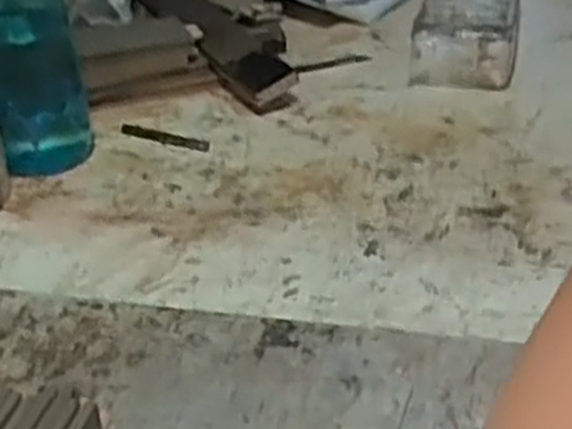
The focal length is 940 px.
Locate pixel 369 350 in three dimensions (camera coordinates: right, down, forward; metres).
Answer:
(0.054, 0.089, 0.605)

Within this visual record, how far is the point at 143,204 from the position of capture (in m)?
0.829

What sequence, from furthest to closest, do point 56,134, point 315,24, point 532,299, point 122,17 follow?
point 315,24
point 122,17
point 56,134
point 532,299

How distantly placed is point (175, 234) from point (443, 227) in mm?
223

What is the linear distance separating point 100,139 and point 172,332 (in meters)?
0.374

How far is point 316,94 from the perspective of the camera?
1023mm

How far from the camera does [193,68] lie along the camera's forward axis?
1035 millimetres

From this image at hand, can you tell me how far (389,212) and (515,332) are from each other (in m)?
0.213

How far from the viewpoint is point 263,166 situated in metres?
0.885

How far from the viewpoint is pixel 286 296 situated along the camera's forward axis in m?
0.696

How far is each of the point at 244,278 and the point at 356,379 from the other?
0.544ft

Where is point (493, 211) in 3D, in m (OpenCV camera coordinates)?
(0.174, -0.003, 0.785)

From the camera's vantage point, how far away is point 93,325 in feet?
2.122

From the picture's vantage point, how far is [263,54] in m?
1.054

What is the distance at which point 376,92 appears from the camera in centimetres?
103.1

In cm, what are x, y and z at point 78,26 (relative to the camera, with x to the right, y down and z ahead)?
(-23.9, -21.6, 110.9)

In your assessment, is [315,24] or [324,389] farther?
[315,24]

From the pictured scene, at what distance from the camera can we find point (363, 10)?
120.3 centimetres

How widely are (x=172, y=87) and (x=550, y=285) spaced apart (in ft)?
1.640

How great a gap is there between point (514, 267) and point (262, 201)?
0.757 feet

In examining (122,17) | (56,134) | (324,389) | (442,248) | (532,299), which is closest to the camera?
(324,389)

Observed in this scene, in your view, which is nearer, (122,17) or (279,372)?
(279,372)

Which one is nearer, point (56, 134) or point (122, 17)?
point (56, 134)
